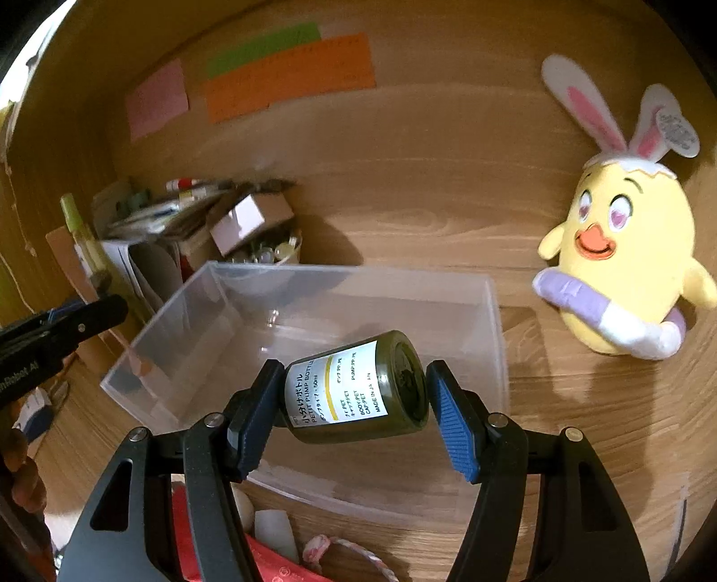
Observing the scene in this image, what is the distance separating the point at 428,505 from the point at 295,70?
391mm

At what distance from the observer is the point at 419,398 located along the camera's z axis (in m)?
0.10

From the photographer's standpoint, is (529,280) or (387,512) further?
(529,280)

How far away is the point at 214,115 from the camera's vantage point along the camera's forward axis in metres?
0.26

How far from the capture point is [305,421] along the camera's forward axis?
9.6 centimetres

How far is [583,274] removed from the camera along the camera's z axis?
0.16 metres

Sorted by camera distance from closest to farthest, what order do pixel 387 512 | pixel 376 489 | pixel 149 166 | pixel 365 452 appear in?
pixel 387 512 < pixel 376 489 < pixel 365 452 < pixel 149 166

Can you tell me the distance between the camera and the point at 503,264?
0.979 ft

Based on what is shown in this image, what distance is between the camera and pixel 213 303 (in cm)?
25.6

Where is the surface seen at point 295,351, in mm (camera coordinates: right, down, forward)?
(-54, 50, 250)

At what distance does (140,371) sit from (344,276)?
186mm

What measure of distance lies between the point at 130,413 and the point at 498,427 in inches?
9.57

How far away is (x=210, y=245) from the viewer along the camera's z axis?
28.9 centimetres

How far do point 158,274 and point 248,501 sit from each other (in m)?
0.24

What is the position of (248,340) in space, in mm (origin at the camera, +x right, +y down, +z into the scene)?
(-107, 44, 267)

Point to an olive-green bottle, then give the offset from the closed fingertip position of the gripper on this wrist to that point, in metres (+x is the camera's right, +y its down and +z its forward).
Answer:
(358, 389), offset (0.001, -0.005, -0.039)

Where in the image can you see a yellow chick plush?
(623, 264)

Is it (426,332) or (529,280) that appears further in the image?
(529,280)

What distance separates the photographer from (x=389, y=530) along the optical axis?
0.12 metres
